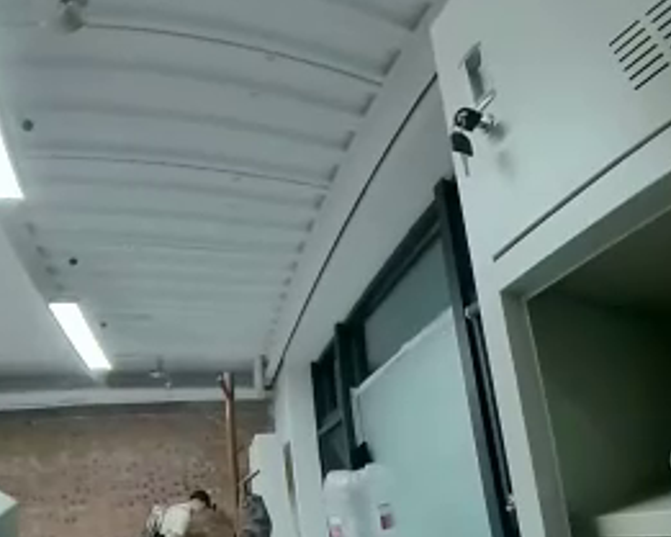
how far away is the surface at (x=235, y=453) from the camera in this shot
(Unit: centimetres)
134.4 cm
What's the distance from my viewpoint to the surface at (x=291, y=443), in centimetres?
342.3 cm
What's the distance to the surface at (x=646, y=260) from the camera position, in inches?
12.0 in
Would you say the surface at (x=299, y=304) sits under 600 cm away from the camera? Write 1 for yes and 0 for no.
1
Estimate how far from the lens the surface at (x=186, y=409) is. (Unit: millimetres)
4325 mm
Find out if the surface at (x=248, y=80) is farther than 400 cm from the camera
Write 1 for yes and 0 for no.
0
